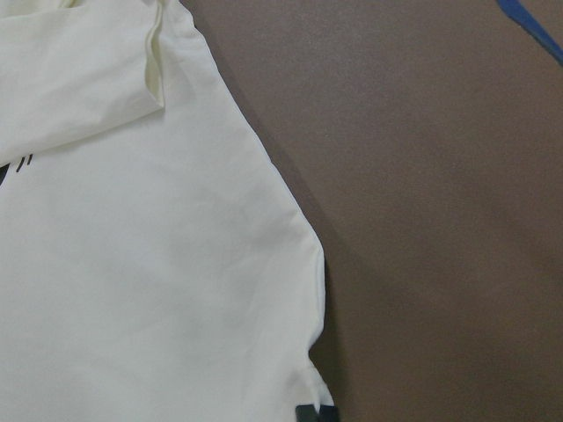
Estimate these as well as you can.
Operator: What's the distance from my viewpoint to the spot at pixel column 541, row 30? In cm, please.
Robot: 22.1 cm.
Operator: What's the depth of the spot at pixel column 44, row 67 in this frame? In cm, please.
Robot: 31.1 cm.
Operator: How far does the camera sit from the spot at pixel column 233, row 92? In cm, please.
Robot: 26.6 cm.
